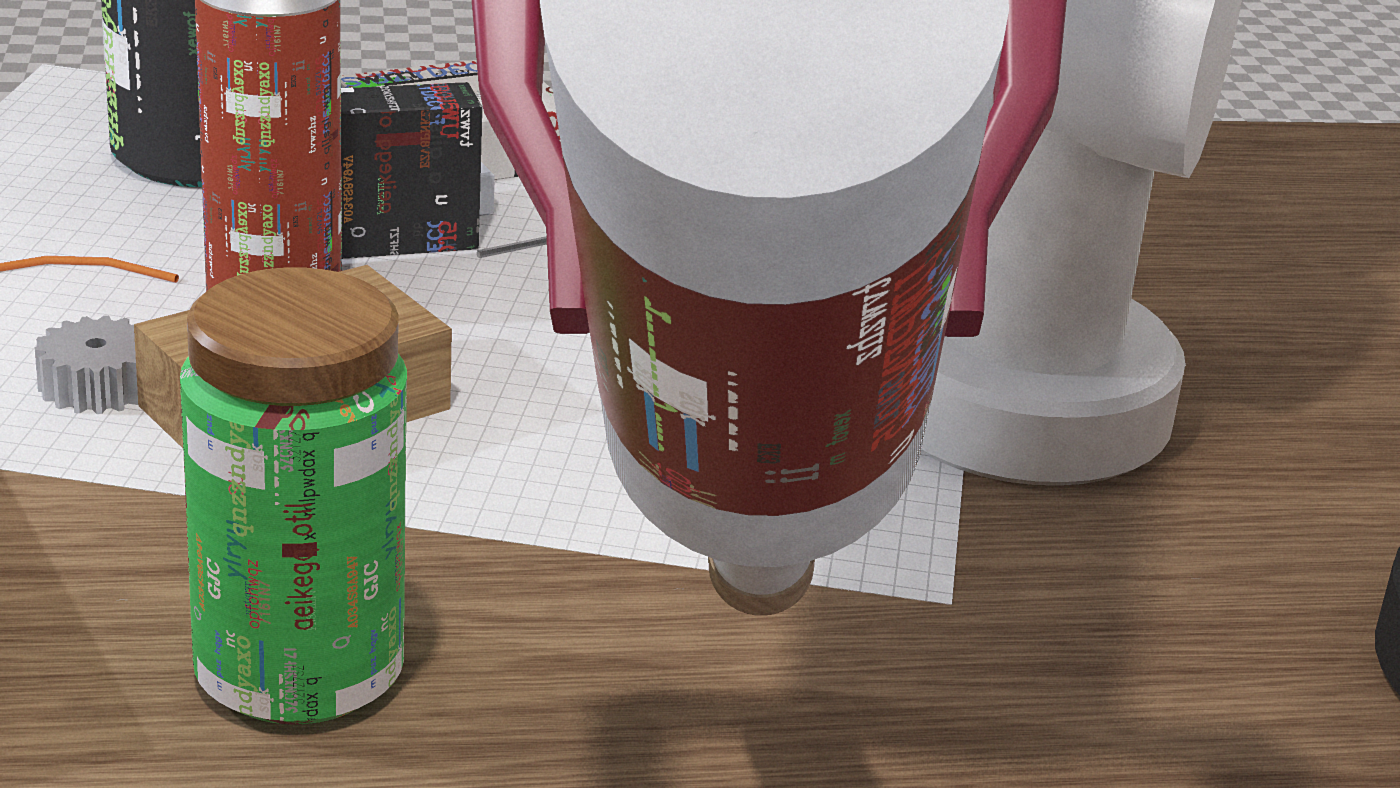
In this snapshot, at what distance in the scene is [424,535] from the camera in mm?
775

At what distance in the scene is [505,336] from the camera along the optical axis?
901 millimetres

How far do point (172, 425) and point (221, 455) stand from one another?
0.19 m

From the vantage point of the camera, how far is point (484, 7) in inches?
21.04

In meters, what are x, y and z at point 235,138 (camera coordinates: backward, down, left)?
(-0.852, -0.095, 0.173)

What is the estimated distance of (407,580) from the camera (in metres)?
0.75

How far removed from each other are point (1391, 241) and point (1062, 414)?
0.997ft

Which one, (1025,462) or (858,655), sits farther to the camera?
(1025,462)

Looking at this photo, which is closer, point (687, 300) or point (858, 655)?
point (687, 300)

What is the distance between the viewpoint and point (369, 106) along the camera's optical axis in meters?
0.92

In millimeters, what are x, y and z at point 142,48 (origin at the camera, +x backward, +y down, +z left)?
(-965, -146, 235)

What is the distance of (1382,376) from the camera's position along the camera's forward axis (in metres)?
0.93

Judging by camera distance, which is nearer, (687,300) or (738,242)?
(738,242)

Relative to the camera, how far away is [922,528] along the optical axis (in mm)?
801

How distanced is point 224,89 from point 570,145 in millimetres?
488

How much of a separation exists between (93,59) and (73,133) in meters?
1.77

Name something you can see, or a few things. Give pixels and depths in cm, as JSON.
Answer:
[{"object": "jar", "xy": [295, 493], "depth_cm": 63.5}, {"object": "box", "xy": [410, 169], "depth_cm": 93.8}]

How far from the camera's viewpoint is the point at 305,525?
64.1 centimetres
